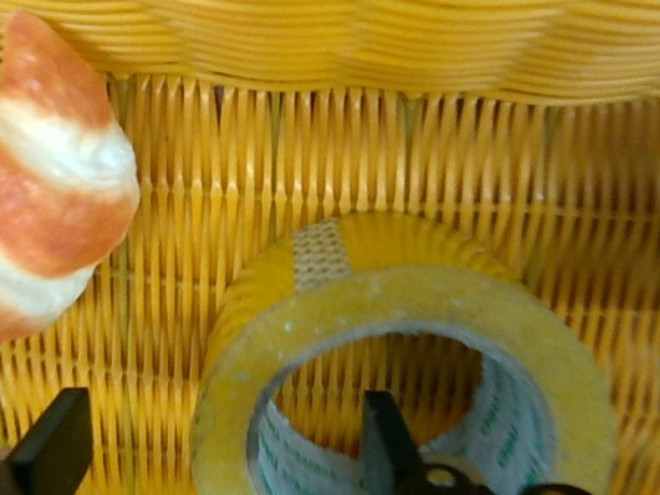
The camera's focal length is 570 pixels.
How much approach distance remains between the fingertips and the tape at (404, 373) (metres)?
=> Roughly 0.035 m.
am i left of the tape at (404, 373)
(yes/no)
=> Yes.
